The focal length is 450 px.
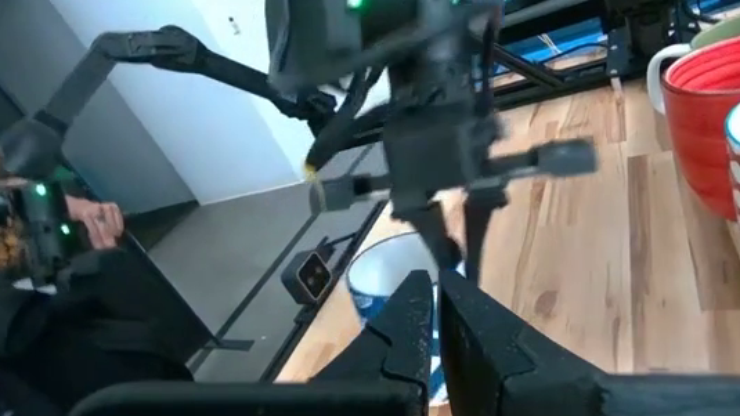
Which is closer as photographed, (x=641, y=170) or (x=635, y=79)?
(x=641, y=170)

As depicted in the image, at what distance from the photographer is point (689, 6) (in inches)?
23.36

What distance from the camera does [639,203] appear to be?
16.63 inches

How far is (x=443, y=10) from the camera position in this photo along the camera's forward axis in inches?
10.06

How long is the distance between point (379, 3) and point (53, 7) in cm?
433.1

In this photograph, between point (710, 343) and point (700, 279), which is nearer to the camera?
point (710, 343)

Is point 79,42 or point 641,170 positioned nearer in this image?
point 641,170

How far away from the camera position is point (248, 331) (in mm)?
2131

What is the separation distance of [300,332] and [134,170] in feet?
13.058

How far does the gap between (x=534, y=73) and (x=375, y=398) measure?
2.533 feet

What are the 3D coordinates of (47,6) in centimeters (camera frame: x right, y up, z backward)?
(-244.3, 153.2, -351.0)

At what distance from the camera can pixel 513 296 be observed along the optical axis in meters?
0.397

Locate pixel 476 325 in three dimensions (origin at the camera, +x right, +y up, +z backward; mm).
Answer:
(18, -20, -74)

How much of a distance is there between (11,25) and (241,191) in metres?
1.981

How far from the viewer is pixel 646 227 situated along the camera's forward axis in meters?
0.394

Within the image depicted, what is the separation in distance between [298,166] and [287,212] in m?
0.477

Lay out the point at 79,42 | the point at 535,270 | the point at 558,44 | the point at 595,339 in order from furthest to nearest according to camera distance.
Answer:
the point at 79,42
the point at 558,44
the point at 535,270
the point at 595,339

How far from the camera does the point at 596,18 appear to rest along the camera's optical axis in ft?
3.094

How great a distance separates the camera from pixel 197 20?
3083mm

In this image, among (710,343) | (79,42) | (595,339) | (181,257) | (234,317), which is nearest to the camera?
(710,343)

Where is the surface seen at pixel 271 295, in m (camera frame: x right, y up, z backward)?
(-0.496, -0.444, -2.308)

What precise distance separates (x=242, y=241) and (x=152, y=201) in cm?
151.0

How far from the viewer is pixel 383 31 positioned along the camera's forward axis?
9.21 inches
